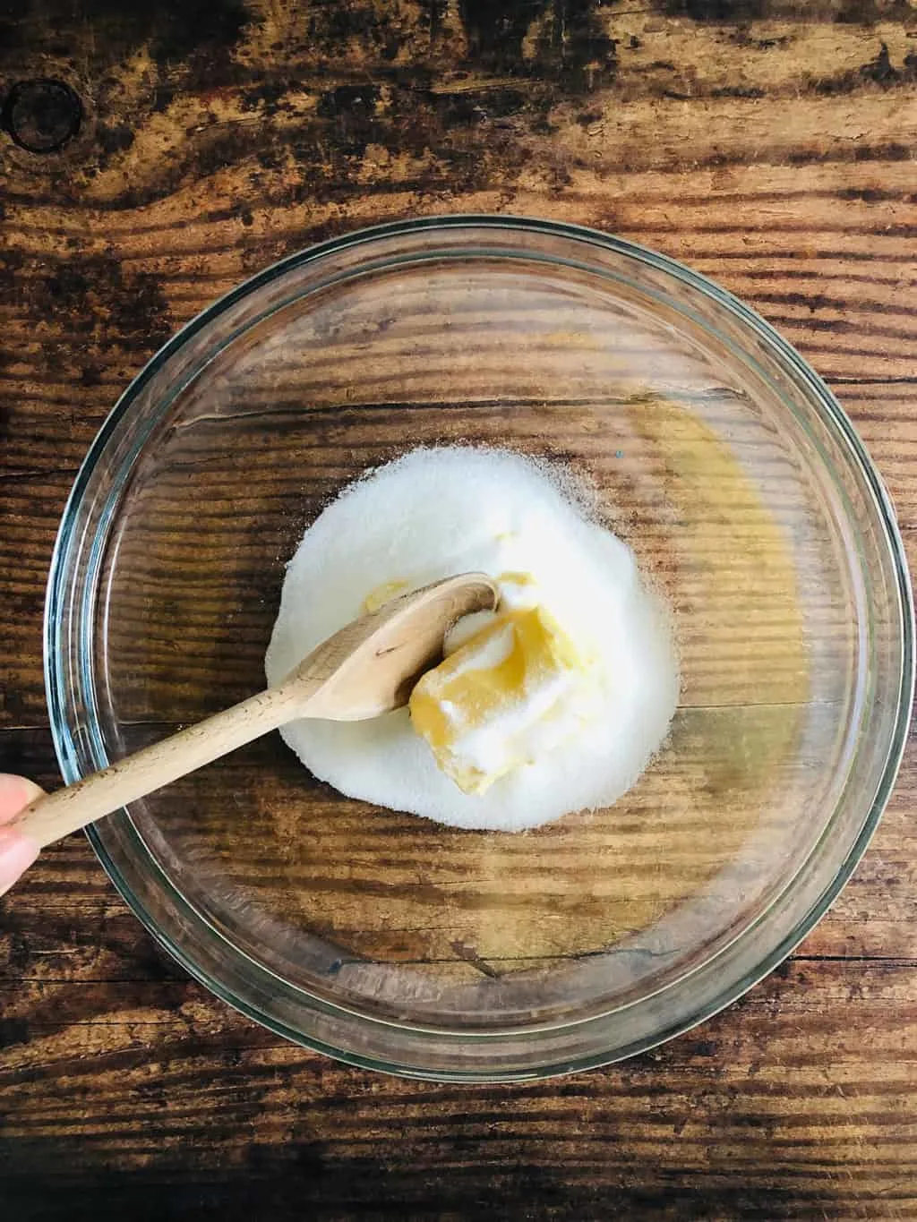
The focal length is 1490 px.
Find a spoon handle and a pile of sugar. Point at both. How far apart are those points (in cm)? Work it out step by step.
Spoon handle: pixel (158, 765), depth ≈ 45.1 cm
Pile of sugar: pixel (492, 542), depth ≈ 51.9 cm
Difference in the image plane ≈ 12.5 cm
Depth difference = 51.9 − 45.1 = 6.8 cm
Straight-line distance = √(difference in the image plane² + depth difference²) = √(12.5² + 6.8²) = 14.2 cm
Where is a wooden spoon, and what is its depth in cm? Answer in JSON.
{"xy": [308, 690], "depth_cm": 47.5}
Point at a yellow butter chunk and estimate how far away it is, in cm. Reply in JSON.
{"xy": [502, 699], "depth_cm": 49.7}
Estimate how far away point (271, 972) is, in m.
0.541
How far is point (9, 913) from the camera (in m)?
0.578
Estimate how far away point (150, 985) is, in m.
0.577
